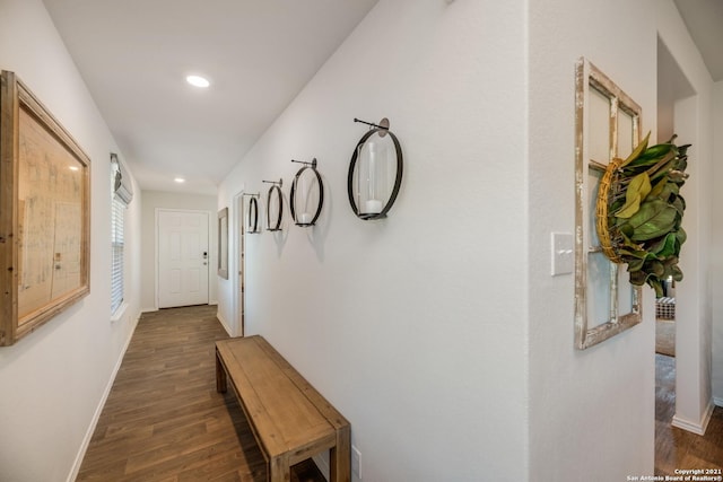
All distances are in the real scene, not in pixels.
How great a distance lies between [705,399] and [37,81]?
177 inches

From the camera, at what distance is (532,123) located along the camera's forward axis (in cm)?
82

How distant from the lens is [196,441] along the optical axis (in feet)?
6.73

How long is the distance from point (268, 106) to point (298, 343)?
1851 millimetres

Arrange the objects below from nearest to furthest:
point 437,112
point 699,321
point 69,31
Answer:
1. point 437,112
2. point 69,31
3. point 699,321

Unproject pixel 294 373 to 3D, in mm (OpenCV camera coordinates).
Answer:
(-470, 924, 2115)

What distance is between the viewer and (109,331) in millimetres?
2742

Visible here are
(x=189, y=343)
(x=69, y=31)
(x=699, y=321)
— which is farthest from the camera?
(x=189, y=343)

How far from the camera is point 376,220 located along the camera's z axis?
4.47 feet

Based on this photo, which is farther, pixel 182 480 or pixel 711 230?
pixel 711 230

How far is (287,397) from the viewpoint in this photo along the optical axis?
69.8 inches

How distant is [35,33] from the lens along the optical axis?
130 cm

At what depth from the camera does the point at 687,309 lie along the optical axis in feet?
6.91

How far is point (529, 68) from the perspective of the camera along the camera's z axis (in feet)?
2.66

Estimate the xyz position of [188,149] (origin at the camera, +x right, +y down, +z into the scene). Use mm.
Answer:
(-1979, -1044, 3453)

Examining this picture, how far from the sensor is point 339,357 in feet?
5.42

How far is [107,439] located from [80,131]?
6.79 feet

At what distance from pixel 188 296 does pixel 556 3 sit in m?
7.00

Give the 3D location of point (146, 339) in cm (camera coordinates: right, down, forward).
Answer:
(-295, 135, 415)

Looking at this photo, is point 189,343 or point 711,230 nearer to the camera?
point 711,230

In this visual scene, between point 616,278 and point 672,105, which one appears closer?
point 616,278

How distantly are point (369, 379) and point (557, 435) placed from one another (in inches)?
29.6

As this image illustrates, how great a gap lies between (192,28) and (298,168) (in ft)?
3.11
